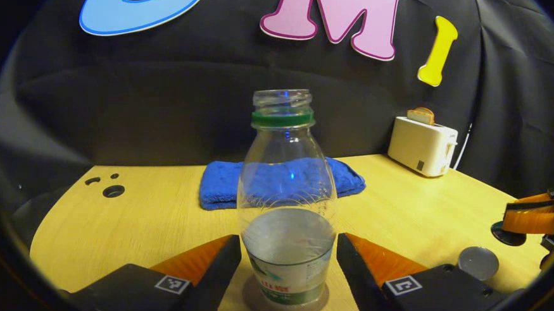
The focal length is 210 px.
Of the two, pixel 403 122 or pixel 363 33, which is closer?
pixel 363 33

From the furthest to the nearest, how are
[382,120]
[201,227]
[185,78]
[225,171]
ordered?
1. [382,120]
2. [225,171]
3. [185,78]
4. [201,227]

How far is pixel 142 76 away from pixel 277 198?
364 mm

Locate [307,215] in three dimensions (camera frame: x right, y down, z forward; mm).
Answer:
(16, 37, 105)

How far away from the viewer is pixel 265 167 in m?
0.105

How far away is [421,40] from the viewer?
0.404 m

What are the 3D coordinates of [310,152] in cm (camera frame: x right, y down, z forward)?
(1.8, -0.2, 10.6)

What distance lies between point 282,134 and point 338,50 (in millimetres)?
385

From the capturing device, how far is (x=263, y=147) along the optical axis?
107 millimetres

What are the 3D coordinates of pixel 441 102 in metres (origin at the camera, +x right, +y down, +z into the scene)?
(0.669, -0.238, 0.599)

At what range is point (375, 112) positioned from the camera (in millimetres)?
515

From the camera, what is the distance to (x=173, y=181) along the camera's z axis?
1.214 feet

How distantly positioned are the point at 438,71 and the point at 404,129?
1.024 feet

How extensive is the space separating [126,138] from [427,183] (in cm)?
75.7

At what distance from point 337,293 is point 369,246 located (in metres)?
0.118

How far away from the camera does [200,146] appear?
1.361 ft

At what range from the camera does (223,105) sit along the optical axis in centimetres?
37.8

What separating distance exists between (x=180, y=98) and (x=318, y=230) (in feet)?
1.163

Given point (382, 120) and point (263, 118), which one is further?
point (382, 120)

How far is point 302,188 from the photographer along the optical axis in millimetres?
103

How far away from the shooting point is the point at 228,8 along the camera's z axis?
0.261 metres

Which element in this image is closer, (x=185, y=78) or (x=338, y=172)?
(x=185, y=78)

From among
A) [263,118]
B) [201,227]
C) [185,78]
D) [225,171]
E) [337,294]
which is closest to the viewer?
[263,118]
